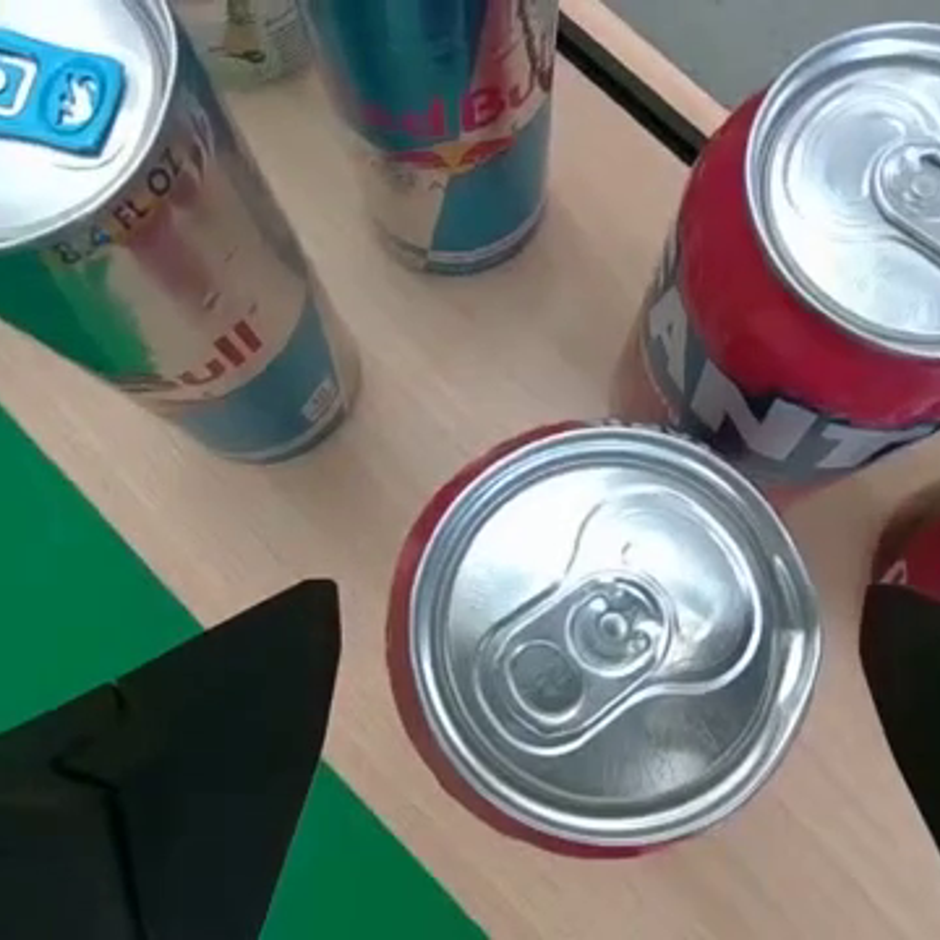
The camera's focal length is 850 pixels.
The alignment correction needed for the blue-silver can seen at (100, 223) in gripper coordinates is 7 cm to the left and 5 cm up.
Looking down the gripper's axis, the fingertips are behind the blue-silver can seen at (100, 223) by 2 cm.
